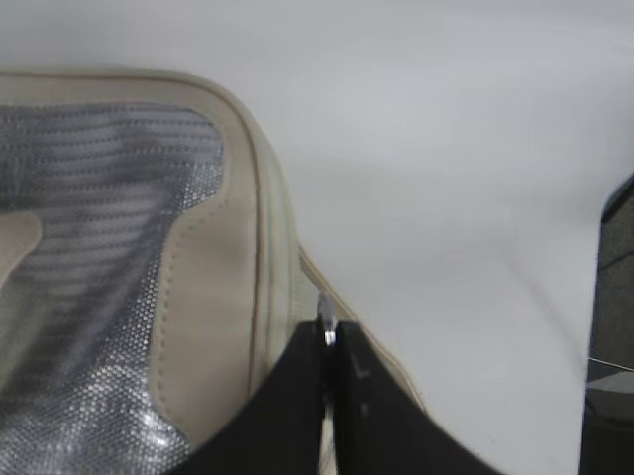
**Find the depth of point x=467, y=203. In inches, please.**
10.4

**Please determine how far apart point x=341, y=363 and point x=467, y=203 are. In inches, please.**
7.5

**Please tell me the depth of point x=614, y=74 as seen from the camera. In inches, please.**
11.9

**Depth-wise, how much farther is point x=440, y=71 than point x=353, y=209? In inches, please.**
1.6

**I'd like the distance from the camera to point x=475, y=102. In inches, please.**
11.5

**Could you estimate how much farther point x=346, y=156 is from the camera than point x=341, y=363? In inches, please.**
7.1

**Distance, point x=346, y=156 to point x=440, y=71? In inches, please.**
3.4

